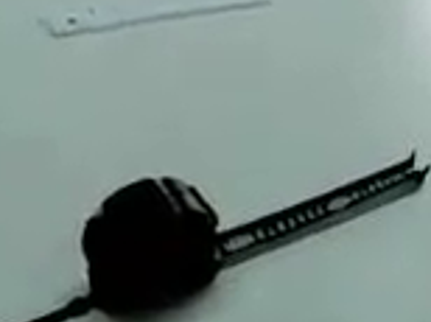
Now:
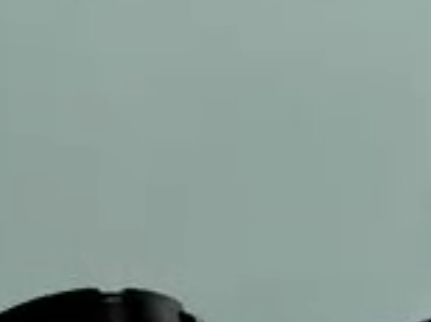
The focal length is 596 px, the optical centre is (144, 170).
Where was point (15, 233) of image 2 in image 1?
[77, 188]
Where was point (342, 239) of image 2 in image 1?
[264, 164]
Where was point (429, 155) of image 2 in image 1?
[314, 111]
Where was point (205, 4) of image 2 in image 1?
[153, 38]
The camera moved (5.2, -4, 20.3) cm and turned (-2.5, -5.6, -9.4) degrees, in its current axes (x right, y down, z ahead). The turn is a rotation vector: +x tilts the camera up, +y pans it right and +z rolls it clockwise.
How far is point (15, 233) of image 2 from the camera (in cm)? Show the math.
In image 1: (77, 188)
Lens distortion: small
With the camera's turn undone = (77, 188) rotated by (2.5, 5.6, 9.4) degrees = (135, 156)
Disparity in x = 135 - 15 = 120 px
Pixels from centre = 135 - 144 = -9 px
Depth = (focal length · move right - pixels from centre · move ahead) / disparity = (596 · 5.2 - (-9) · 20.3) / 120 = (3099.2 - (-182.7)) / 120 = 3281.9 / 120 = 27.3 cm
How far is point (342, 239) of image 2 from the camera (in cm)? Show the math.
In image 1: (264, 164)
Lens distortion: too large to triangulate
Estimated depth ≈ 28.5 cm
